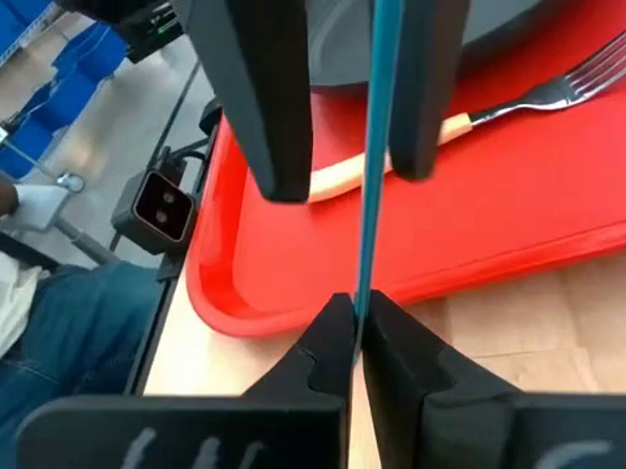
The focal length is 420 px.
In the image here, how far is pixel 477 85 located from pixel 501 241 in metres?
0.11

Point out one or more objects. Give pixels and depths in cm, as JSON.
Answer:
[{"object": "fork", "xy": [504, 107], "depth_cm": 21.7}]

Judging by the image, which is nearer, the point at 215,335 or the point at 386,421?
the point at 386,421

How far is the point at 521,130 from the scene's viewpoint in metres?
0.21

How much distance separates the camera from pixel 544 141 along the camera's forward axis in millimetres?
199

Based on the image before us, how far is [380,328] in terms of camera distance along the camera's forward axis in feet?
0.27

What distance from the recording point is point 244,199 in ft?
1.00

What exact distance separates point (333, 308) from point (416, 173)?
0.03 m

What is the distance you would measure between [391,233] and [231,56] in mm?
156

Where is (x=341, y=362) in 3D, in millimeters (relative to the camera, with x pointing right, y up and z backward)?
(4, -20, -67)

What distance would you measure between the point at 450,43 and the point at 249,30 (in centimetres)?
3.6

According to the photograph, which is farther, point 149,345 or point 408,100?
point 149,345

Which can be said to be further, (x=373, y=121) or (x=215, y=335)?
(x=215, y=335)

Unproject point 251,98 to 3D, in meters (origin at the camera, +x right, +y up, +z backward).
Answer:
(-0.011, 0.024, -0.075)

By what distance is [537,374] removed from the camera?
148 mm

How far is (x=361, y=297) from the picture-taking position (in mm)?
92

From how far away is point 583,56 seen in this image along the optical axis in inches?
8.46

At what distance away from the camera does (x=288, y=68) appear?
0.259 feet
